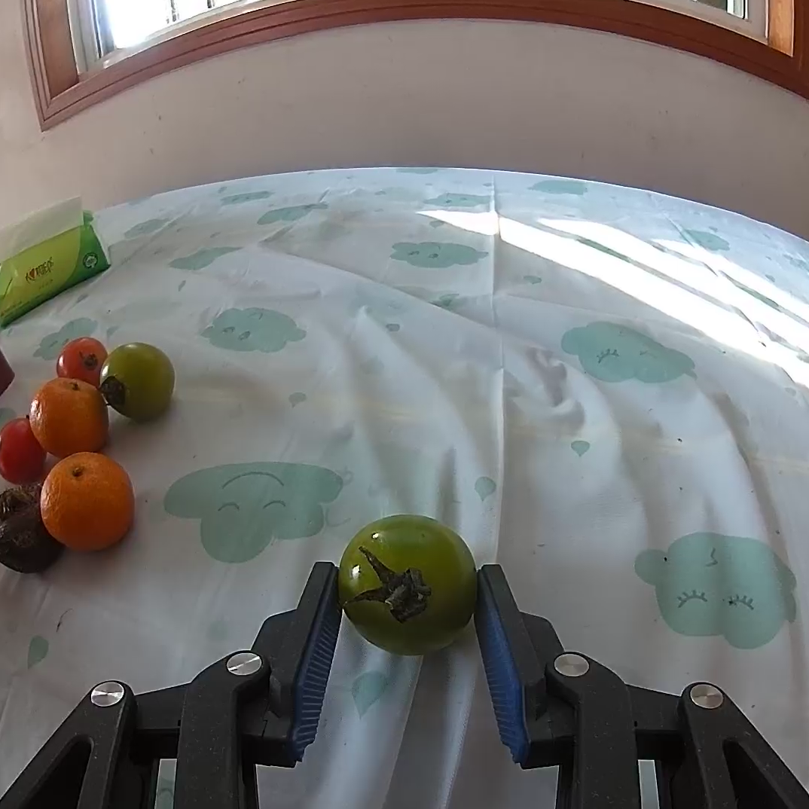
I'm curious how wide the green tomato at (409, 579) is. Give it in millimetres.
The true width of the green tomato at (409, 579) is 33mm.

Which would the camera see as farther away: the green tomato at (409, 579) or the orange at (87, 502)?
Of the pair the green tomato at (409, 579) and the orange at (87, 502), the one farther out is the orange.

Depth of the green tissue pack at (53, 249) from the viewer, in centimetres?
From where the picture was taken, the green tissue pack at (53, 249) is about 30.3cm away.

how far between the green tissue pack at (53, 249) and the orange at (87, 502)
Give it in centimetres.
Straight-line distance, the green tissue pack at (53, 249) to the orange at (87, 502): 34.2cm.

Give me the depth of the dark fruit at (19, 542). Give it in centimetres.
From where the picture was taken, the dark fruit at (19, 542) is about 12.9cm away.

